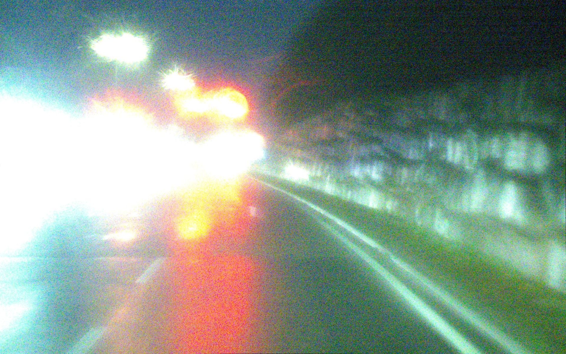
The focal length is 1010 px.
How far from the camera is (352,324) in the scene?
906cm

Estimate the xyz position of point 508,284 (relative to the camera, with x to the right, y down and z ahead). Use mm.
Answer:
(2371, 1149, 10524)

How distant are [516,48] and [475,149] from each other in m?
10.8

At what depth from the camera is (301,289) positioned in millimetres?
11236

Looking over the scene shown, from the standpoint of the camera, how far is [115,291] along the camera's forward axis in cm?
1126

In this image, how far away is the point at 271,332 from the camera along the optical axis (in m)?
8.63

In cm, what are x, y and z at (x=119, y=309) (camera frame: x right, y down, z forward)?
(-158, 133, 992)

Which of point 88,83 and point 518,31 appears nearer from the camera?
point 518,31

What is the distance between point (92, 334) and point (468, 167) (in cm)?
900

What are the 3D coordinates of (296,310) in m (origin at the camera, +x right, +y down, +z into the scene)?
(0.15, 1.33, 9.85)

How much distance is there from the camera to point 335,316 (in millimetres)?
9604

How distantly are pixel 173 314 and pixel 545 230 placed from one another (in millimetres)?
4295

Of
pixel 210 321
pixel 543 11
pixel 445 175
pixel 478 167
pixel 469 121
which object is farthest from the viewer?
pixel 543 11

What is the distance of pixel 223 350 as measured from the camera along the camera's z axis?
25.6 feet

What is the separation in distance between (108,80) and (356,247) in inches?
1623

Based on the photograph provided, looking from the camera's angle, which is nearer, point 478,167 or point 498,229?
point 498,229

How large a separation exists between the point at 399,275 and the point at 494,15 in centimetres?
1535

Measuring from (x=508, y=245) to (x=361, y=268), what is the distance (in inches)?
83.5

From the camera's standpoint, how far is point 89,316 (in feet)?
30.7

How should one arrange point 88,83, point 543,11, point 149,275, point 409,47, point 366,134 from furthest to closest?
point 88,83 → point 409,47 → point 366,134 → point 543,11 → point 149,275

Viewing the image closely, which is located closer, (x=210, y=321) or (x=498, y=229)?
(x=210, y=321)

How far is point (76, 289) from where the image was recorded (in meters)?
11.3

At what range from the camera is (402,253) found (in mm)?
14617
